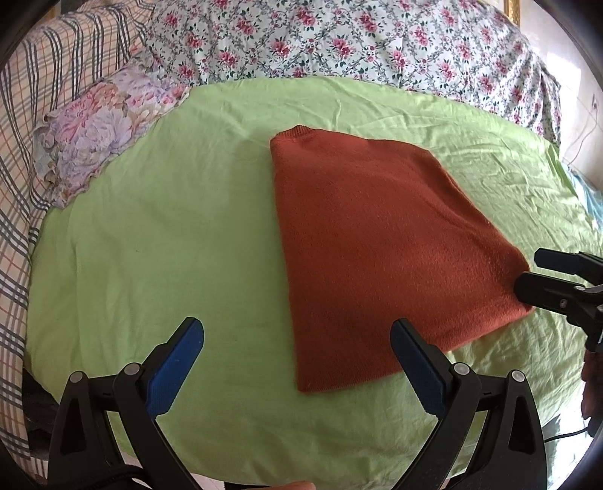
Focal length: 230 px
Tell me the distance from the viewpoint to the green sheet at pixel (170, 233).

Roughly 0.252 m

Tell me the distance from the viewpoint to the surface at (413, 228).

Roughly 0.207 m

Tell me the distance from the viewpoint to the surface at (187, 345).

Roughly 0.089 m

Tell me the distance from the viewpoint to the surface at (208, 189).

Roughly 0.299 m

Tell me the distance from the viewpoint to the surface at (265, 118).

Roughly 0.397 m

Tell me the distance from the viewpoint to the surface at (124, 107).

Roughly 0.363 m

